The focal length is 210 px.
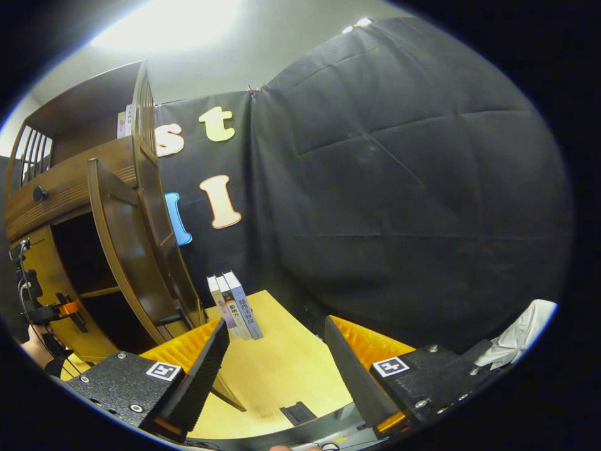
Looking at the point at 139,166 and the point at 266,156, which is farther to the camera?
the point at 266,156

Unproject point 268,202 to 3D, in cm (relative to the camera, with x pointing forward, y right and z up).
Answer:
(113.5, -18.0, 15.4)

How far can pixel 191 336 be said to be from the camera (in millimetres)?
100

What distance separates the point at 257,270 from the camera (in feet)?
3.964

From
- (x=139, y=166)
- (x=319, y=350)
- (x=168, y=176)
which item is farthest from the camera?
(x=168, y=176)

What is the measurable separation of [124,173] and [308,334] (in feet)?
2.425

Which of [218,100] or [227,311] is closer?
[227,311]

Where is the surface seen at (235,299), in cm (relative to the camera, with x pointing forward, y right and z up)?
(54.3, -19.0, -25.5)

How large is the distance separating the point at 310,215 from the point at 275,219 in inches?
10.35

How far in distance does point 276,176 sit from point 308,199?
0.865 ft

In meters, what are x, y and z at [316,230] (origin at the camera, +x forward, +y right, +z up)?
(0.867, 0.070, -0.023)

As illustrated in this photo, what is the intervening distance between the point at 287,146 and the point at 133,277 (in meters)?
0.941

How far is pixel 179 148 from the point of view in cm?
94.6

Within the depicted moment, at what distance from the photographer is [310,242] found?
0.909 metres

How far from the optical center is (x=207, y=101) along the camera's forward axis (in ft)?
3.352

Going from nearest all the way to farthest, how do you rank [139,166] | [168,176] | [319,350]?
[139,166] < [319,350] < [168,176]

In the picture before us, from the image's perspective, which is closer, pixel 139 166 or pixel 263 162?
pixel 139 166

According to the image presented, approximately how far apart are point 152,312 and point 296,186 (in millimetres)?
846

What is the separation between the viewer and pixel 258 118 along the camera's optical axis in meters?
1.118

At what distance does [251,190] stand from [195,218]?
1.293 ft

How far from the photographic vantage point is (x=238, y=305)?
54.5cm

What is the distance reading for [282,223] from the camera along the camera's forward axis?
1037mm

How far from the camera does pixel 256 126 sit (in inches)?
44.71
